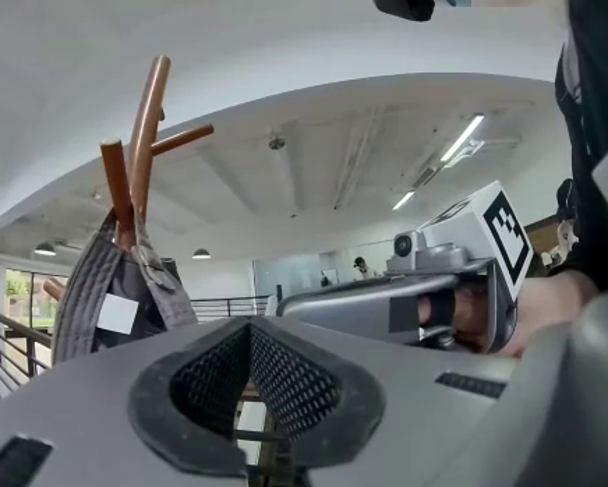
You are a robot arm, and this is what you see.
Question: What is the distance between the brown wooden coat stand at pixel (140, 143) and the grey bag at pixel (109, 292), measured point to point? Answer in a sentence.
Answer: distance from the brown wooden coat stand at pixel (140, 143) to the grey bag at pixel (109, 292) is roughly 0.177 m

Question: For this image, determine the depth of the brown wooden coat stand at pixel (140, 143). Answer in a sentence.
Answer: In camera coordinates, the brown wooden coat stand at pixel (140, 143) has a depth of 0.181 m.

Question: How far do you reckon point (333, 274) is from point (322, 56)? Answer in a sentence.
Answer: The distance separating point (333, 274) and point (322, 56) is roughly 7.146 m.

Question: Report the depth value at the grey bag at pixel (109, 292). Answer in a sentence.
Answer: The grey bag at pixel (109, 292) sits 0.127 m from the camera.

